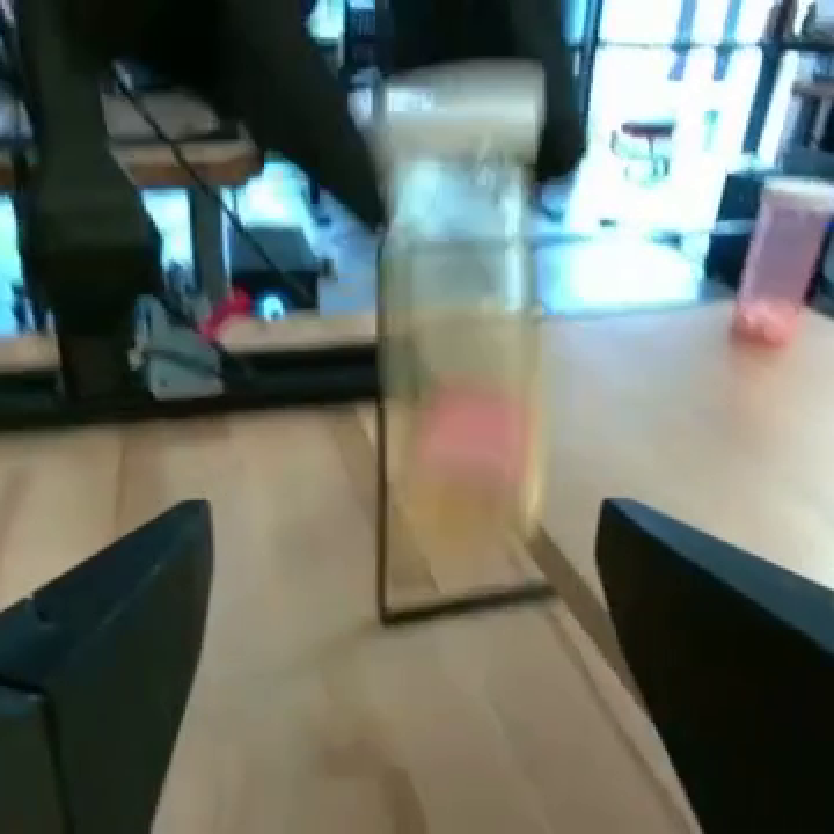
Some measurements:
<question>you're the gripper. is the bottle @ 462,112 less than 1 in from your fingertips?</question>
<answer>no</answer>
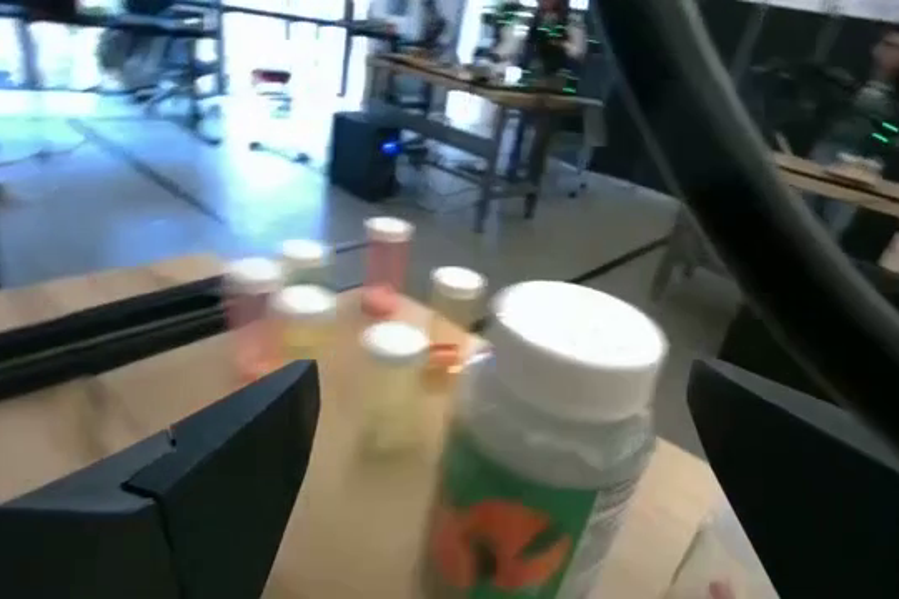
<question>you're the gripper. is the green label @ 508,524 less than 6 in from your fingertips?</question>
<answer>yes</answer>
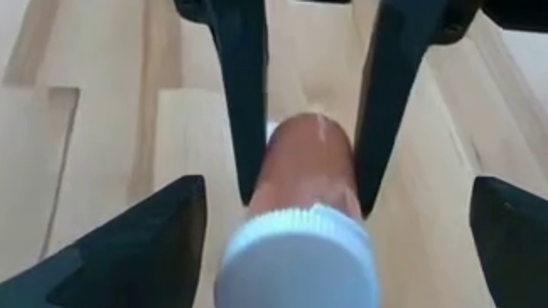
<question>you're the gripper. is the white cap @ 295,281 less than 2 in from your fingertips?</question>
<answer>yes</answer>
